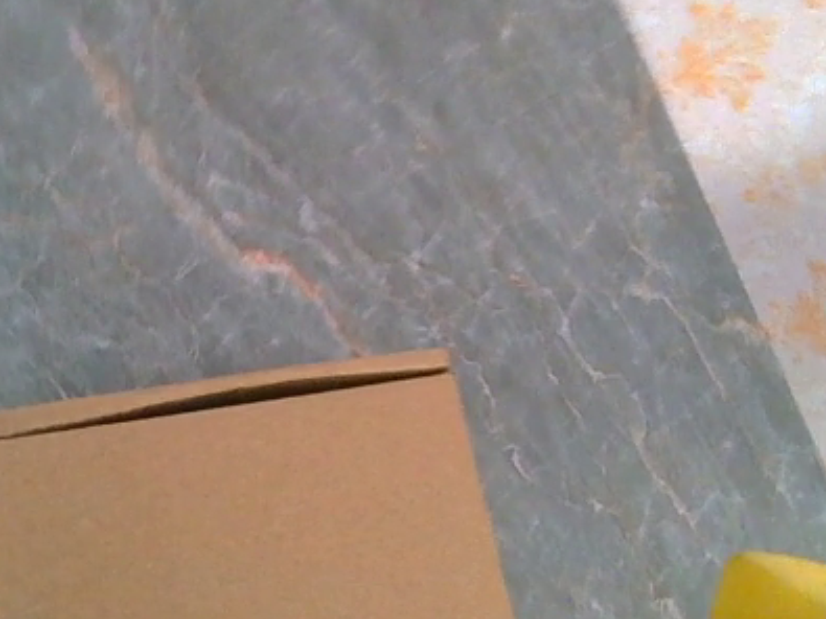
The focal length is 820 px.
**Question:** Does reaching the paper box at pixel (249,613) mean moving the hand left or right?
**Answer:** Left, as far as I can tell.

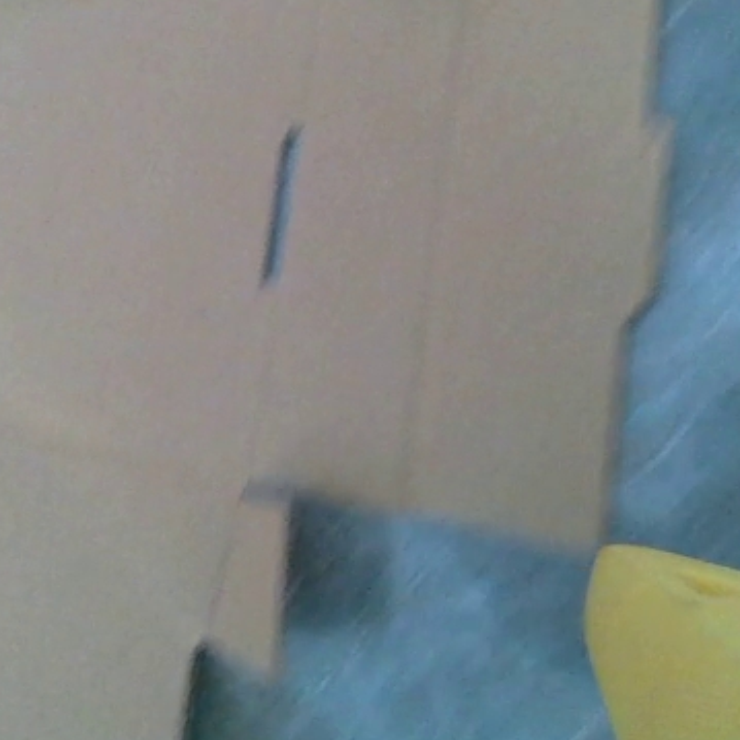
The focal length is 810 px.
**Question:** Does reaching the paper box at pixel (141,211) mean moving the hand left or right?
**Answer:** Left, as far as I can tell.

